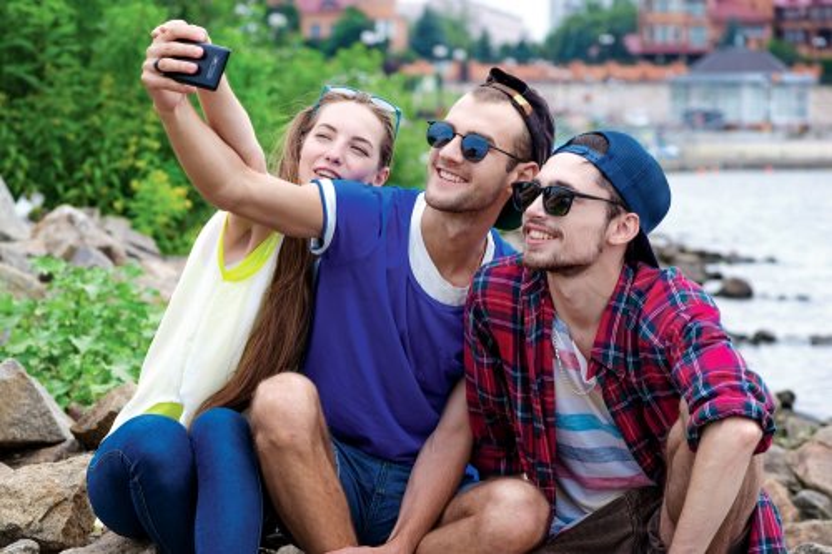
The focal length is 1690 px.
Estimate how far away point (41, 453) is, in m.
4.71
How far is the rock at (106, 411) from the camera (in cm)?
472.3
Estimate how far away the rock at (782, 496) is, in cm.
651.6
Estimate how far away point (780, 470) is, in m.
7.52
